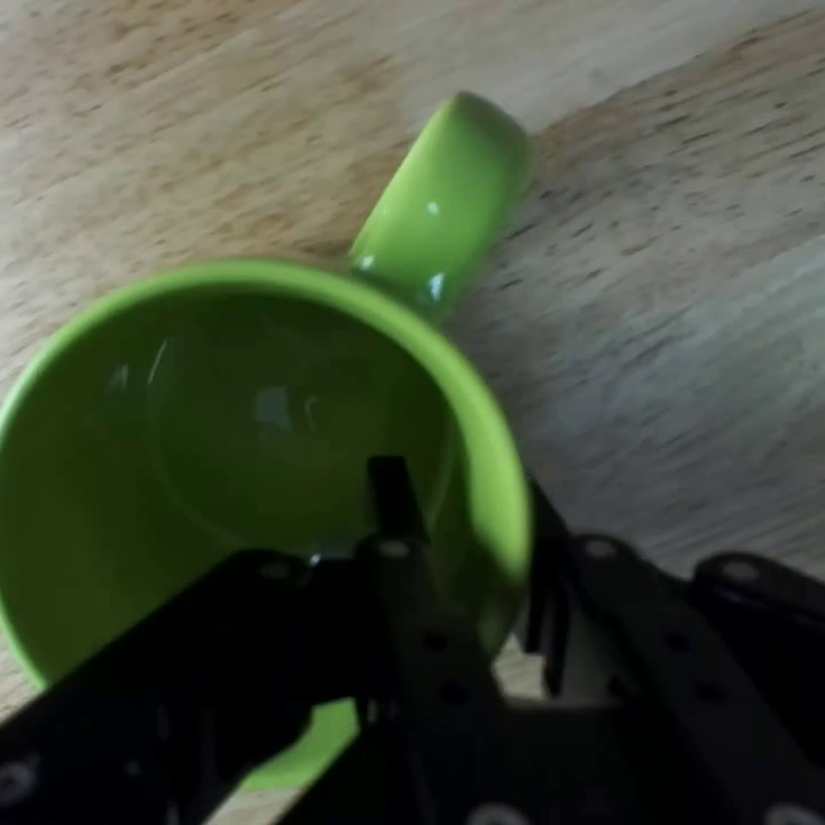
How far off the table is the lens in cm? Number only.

21.5

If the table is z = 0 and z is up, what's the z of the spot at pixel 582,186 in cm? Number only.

0.0

